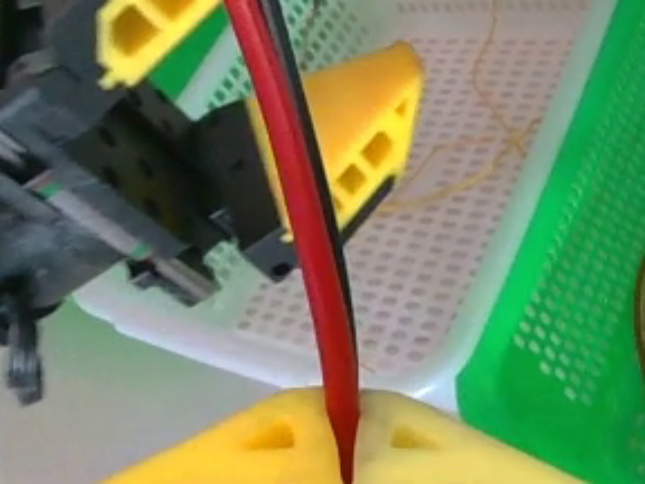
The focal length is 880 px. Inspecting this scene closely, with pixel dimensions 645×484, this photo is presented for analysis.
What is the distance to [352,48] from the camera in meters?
0.655

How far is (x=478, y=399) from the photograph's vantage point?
36.6cm

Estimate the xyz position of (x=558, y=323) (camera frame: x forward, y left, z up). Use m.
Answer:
(0.408, -0.108, -0.037)

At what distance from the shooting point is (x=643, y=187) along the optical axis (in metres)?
0.457

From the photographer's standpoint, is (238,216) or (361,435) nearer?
(361,435)

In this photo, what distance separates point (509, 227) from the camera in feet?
1.293

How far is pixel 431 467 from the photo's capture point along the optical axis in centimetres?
7.8

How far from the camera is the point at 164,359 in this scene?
60.1cm

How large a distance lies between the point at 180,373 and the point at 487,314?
0.270 meters

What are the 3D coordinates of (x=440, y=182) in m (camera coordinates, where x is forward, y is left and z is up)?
(0.562, -0.075, 0.038)

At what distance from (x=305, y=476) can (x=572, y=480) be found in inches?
0.87

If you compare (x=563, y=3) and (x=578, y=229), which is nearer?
(x=578, y=229)

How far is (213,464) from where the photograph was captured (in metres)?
0.079

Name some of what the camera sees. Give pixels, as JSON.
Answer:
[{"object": "black cable", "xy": [274, 14]}, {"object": "red cable", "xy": [292, 171]}]

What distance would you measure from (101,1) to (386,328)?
0.361 metres

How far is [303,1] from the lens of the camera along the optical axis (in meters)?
0.618

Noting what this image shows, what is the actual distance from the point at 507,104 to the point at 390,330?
0.560ft
